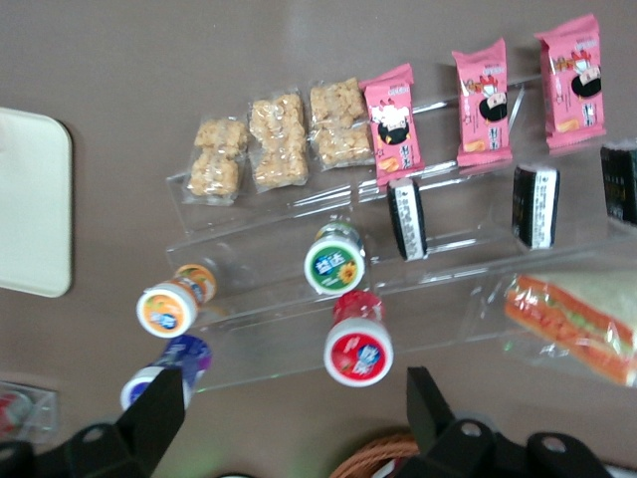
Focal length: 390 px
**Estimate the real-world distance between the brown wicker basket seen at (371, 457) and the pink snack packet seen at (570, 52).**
~0.561 m

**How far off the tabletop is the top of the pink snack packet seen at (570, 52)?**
Its top is 0.063 m up.

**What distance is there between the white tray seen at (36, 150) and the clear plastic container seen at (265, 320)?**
I'd say 0.395 m.

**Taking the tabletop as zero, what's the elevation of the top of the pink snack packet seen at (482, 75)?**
It reaches 0.065 m.

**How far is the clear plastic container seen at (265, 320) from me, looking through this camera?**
Looks like 0.552 m.

